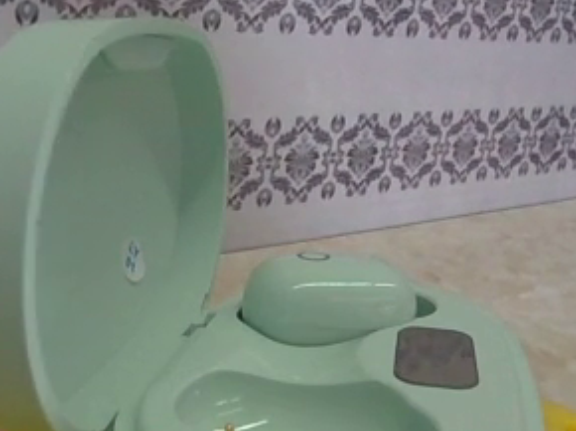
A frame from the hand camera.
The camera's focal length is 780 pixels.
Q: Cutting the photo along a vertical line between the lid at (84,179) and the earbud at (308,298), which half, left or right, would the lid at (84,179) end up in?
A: Left
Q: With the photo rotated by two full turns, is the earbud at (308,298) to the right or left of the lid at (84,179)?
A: Right
